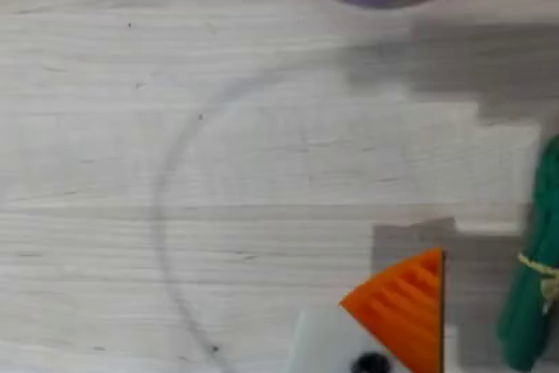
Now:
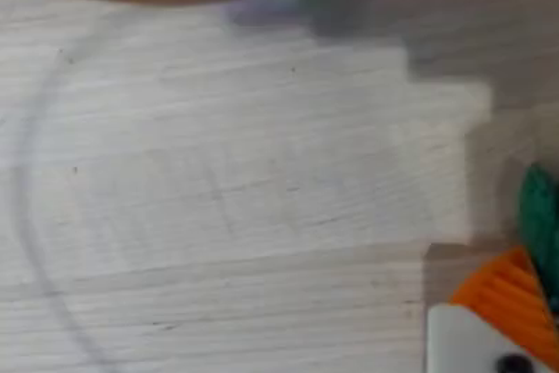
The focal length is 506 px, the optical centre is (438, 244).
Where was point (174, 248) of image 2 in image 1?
[264, 189]
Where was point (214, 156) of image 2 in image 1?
[309, 116]
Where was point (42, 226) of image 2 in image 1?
[166, 160]
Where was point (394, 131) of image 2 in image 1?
[454, 109]
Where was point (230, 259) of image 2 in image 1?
[307, 203]
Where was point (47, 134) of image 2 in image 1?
[185, 87]
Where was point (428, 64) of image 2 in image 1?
[487, 56]
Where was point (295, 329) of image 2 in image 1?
[351, 270]
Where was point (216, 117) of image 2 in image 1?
[315, 85]
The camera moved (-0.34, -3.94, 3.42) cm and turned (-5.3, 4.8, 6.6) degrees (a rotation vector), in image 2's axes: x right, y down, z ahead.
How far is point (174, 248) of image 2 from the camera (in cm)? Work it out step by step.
In image 1: (264, 189)
Lens distortion: small
Corrected for the turn = (264, 189) rotated by (5.3, -4.8, -6.6) degrees = (204, 162)
Parallax in y = 162 - 248 = -86 px
Pixels from centre = 162 - 244 = -82 px
Depth = (focal length * move down - pixels from centre * move ahead) / parallax = (506 * (-3.94) - (-82) * 3.42) / (-86) = (-1993.64 - (-280.44)) / (-86) = -1713.2 / (-86) = 19.9 cm
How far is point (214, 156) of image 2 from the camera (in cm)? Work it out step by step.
In image 1: (309, 116)
Lens distortion: small
Corrected for the turn = (309, 116) rotated by (5.3, -4.8, -6.6) degrees = (241, 80)
Parallax in y = 80 - 156 = -76 px
Pixels from centre = 80 - 244 = -164 px
Depth = (focal length * move down - pixels from centre * move ahead) / parallax = (506 * (-3.94) - (-164) * 3.42) / (-76) = (-1993.64 - (-560.88)) / (-76) = -1432.76 / (-76) = 18.9 cm
